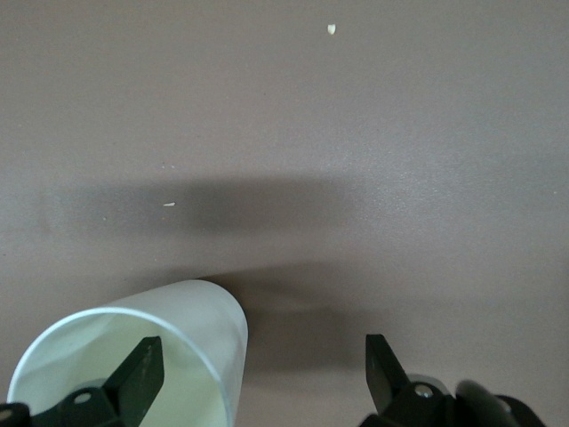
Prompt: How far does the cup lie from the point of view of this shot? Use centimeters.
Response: 13.0 cm or so.

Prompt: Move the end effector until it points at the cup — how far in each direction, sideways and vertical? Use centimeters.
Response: It needs 2.3 cm to the left and 2.3 cm up.

